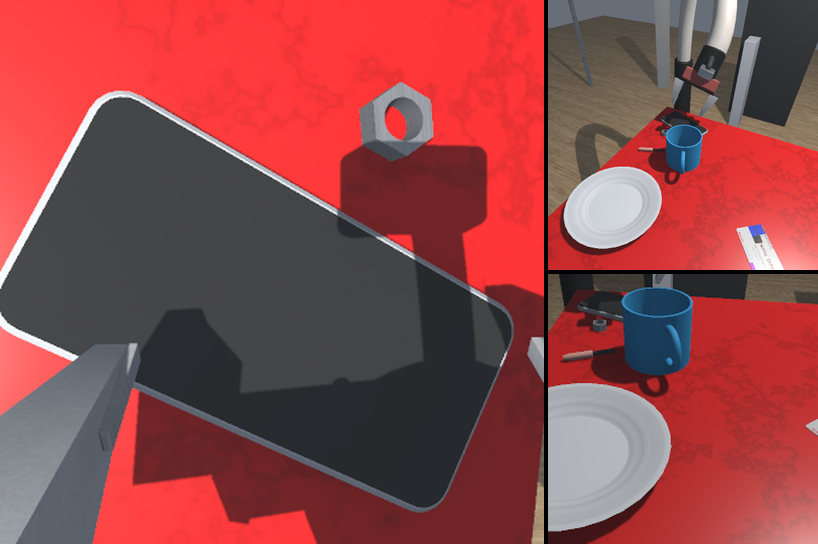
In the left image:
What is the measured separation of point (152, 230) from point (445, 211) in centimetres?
9.6

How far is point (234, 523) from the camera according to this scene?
0.181 metres

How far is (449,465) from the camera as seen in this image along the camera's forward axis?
0.629 ft

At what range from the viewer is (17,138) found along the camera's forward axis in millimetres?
163

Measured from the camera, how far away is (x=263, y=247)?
17.4 cm

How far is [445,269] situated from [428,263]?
1.3cm

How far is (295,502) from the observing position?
0.610 feet

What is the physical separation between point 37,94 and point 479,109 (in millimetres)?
137

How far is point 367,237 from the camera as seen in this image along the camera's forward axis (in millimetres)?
183

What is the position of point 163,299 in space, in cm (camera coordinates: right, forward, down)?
(-2.9, 16.6, 0.7)

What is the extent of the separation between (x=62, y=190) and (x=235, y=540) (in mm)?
112

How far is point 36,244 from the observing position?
156 millimetres

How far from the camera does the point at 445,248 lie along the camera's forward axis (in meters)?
0.200

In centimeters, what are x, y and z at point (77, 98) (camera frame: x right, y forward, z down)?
(-5.3, 16.7, -4.7)

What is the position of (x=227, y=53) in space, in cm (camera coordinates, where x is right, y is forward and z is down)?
(-1.3, 17.9, -6.4)

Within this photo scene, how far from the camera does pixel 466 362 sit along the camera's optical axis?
0.634ft
